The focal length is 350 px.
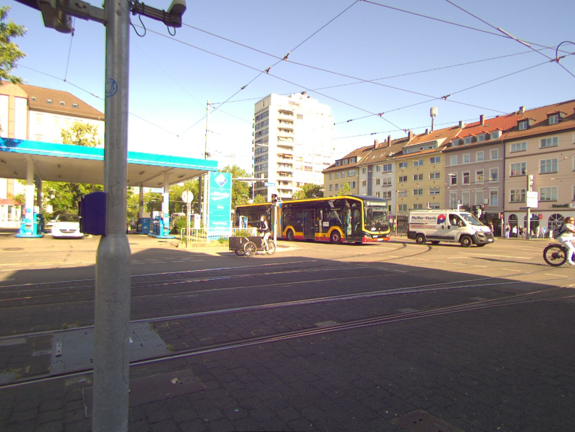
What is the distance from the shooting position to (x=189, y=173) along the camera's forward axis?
1081 inches

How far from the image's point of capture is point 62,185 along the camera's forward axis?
47.2 m

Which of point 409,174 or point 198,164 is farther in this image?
point 409,174

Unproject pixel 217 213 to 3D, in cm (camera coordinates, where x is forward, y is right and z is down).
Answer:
(1967, -393, -13)

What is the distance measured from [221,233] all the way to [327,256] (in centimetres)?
824

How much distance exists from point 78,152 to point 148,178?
12068mm

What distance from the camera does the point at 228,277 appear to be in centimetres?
800

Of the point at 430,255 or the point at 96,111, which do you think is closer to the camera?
the point at 96,111

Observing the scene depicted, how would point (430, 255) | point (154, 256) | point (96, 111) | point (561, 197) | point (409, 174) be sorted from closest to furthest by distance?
point (96, 111) → point (154, 256) → point (430, 255) → point (561, 197) → point (409, 174)

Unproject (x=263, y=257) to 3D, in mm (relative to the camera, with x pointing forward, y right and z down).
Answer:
(12975, -888, 1470)

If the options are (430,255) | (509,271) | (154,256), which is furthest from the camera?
(430,255)

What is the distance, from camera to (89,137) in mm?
50293

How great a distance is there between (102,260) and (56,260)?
62.7 inches

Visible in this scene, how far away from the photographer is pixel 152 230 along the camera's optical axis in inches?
1055

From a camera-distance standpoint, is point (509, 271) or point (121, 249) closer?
point (509, 271)

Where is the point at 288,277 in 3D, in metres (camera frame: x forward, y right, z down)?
(8.32, 0.02, 1.39)

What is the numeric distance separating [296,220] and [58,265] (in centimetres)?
1916

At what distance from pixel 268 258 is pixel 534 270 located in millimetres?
7979

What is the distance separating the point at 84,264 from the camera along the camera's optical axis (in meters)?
10.5

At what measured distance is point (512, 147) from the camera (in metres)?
55.9

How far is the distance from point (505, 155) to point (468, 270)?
55.1m

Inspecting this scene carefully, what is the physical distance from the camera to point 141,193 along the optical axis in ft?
108

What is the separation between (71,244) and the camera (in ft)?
53.4
